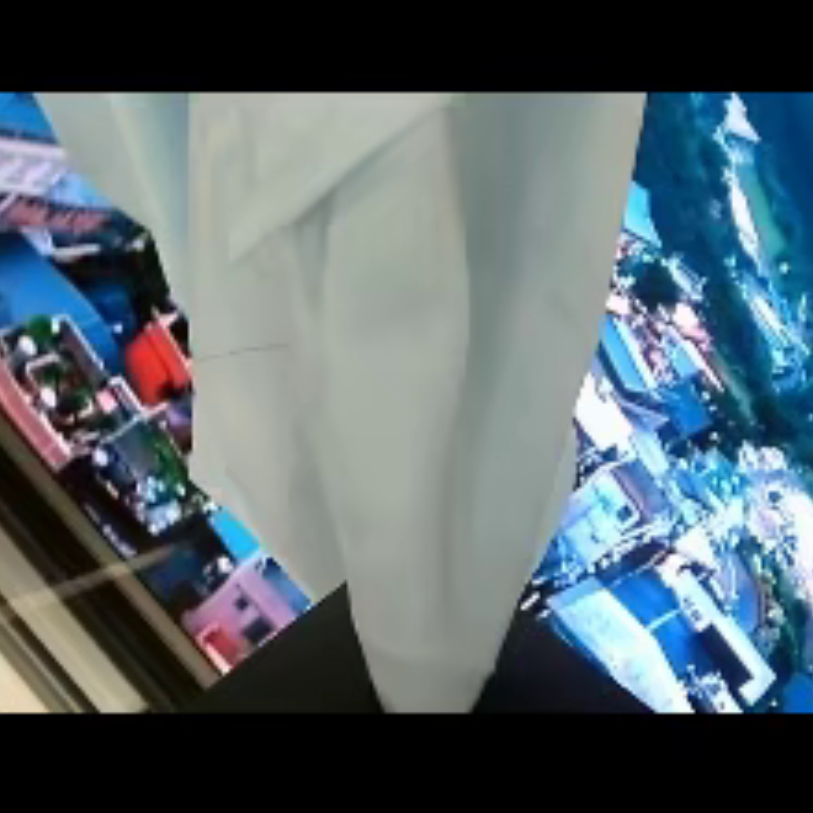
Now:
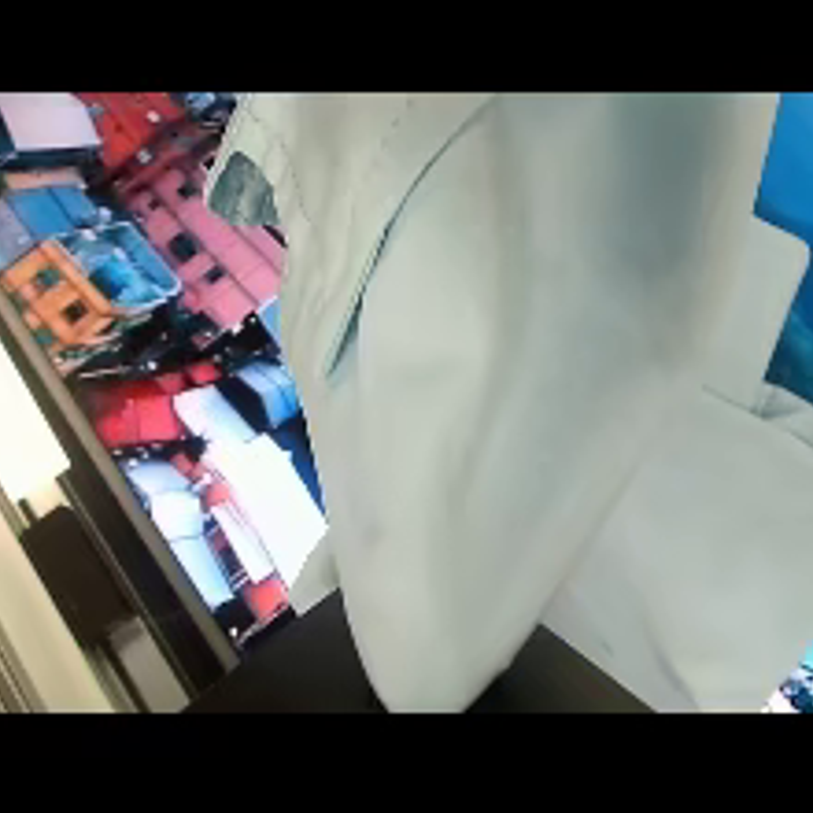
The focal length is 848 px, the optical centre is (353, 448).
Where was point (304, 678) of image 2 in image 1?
on the gripper
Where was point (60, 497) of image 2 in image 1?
out of view
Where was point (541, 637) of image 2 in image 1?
on the gripper
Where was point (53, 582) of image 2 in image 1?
out of view
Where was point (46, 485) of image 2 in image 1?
out of view
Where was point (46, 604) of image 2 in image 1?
out of view
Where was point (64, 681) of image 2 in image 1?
out of view
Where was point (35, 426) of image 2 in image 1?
out of view
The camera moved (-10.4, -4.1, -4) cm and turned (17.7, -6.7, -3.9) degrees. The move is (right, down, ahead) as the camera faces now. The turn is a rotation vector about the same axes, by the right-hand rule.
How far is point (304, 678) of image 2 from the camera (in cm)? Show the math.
In image 1: it moves with the camera, so can't triangulate
Depth: about 10.9 cm
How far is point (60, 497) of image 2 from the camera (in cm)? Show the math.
In image 1: out of view, so can't triangulate
Depth: about 63.2 cm
